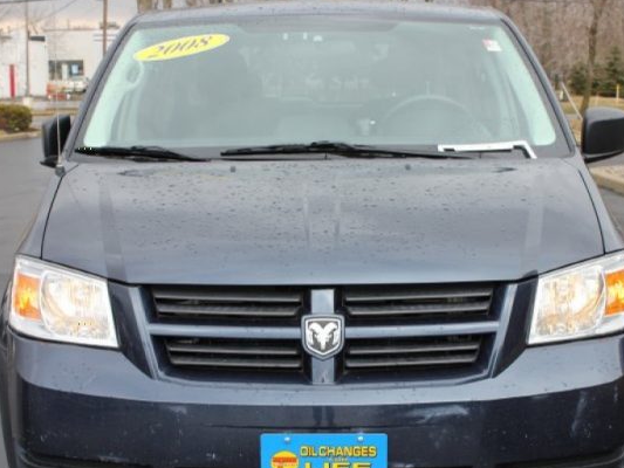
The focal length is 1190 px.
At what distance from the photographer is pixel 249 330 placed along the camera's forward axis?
3186 mm

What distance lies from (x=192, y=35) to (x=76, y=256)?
1768 millimetres

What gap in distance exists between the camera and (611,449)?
129 inches

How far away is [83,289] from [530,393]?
1267 mm

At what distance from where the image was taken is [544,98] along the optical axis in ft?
15.3

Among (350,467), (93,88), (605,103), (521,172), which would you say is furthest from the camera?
(605,103)

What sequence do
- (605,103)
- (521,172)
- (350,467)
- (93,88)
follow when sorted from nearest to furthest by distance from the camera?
(350,467)
(521,172)
(93,88)
(605,103)

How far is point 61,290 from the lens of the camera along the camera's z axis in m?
3.38

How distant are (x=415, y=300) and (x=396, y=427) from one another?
36 centimetres

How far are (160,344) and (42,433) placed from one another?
1.34ft

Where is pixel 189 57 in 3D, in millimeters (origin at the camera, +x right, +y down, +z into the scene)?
(-497, -712, 4829)

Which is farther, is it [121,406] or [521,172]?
[521,172]

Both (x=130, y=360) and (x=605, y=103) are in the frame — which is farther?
(x=605, y=103)

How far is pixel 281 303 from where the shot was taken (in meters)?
3.23

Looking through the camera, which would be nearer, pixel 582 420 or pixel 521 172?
pixel 582 420

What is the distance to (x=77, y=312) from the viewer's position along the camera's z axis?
333cm

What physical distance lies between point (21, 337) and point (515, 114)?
219 cm

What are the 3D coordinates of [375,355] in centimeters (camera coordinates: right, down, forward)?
(17, 33, 320)

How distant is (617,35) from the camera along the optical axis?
183ft

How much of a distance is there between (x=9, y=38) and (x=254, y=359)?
76.9 metres

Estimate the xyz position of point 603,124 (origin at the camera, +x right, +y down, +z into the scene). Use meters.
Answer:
(1.18, -0.44, 4.81)

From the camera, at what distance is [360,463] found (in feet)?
10.2

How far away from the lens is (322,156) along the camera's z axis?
4.25 metres
